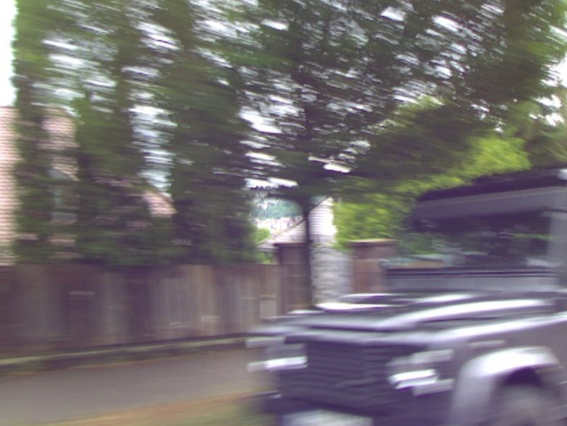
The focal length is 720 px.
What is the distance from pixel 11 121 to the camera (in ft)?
30.4

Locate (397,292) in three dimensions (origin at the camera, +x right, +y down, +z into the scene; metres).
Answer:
(0.88, 0.59, 5.54)

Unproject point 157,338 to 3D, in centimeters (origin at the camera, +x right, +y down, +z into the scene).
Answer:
(-170, 164, 971)

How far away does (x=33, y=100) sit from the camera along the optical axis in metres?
9.21

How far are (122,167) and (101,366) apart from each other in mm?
3319

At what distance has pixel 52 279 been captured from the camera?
893cm

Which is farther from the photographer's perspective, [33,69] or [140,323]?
[140,323]

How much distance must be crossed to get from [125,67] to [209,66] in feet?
3.10

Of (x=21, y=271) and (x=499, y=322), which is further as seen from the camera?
(x=21, y=271)

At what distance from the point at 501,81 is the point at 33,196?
5.86m

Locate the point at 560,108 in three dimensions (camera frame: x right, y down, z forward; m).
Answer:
(7.09, -2.57, 18.55)

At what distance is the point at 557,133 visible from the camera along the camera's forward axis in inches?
671

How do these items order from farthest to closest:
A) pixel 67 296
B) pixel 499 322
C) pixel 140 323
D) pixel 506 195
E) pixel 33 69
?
1. pixel 140 323
2. pixel 67 296
3. pixel 33 69
4. pixel 506 195
5. pixel 499 322

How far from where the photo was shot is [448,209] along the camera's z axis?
5.47 meters

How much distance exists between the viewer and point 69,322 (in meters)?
9.16

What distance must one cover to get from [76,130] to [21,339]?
127 inches

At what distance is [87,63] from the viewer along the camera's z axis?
5836 millimetres

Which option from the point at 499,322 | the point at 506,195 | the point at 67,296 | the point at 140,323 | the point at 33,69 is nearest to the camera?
the point at 499,322

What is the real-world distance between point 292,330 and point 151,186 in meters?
1.87

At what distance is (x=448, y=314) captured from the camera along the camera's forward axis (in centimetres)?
418

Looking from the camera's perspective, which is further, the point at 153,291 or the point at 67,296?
the point at 153,291

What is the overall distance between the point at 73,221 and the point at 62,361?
67.6 inches

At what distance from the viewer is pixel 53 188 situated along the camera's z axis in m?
9.48
